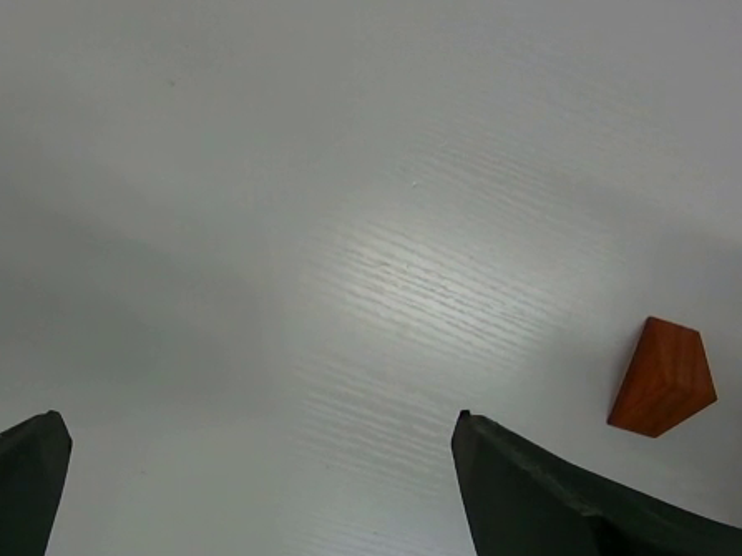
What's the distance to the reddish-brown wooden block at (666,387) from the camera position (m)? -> around 0.304 m
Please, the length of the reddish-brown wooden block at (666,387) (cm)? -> around 5.5 cm
